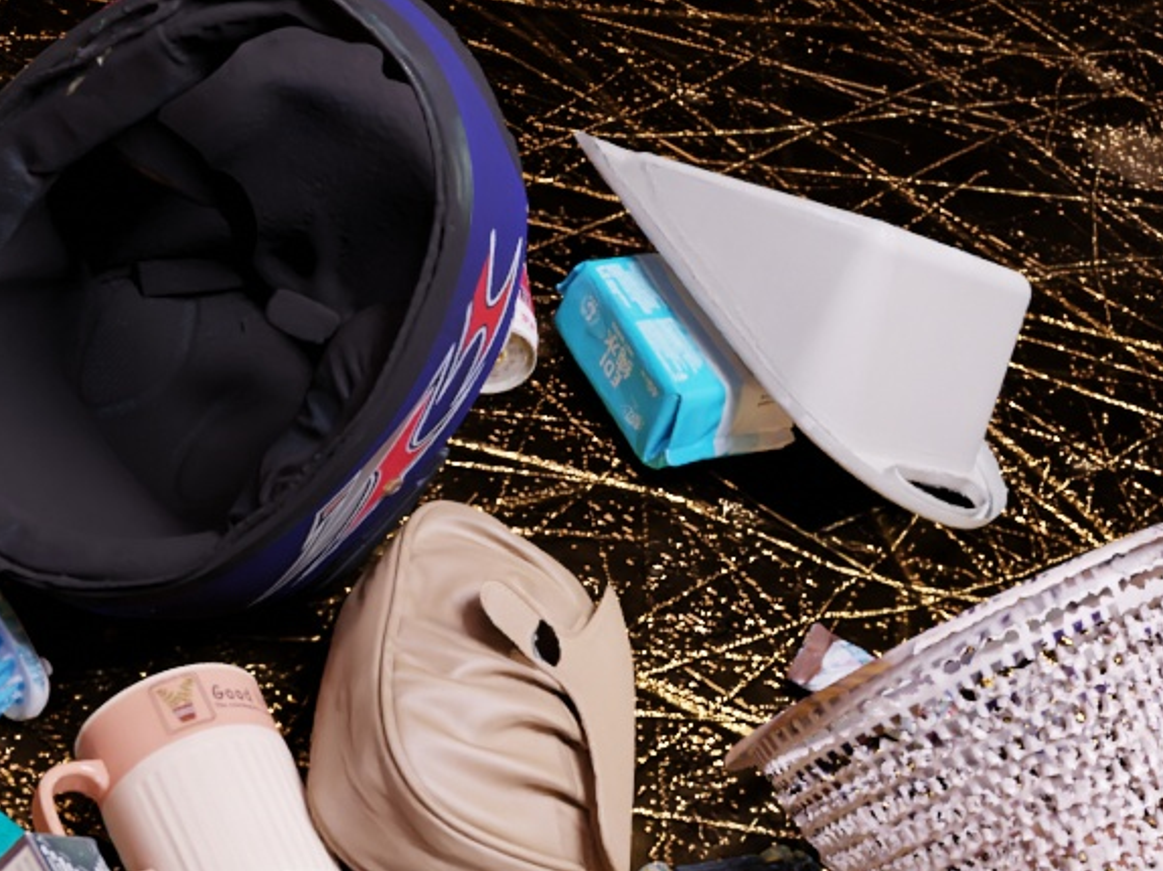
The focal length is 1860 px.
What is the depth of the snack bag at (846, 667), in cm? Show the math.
Opposite edges: (782, 718), (979, 610)
Physical size ≈ 11.4 cm
Apparent size = √((979 − 782)² + (718 − 610)²) = 225 px
Depth = focal length × physical size / apparent size = 1860 × 11.4 / 225 = 94.2 cm
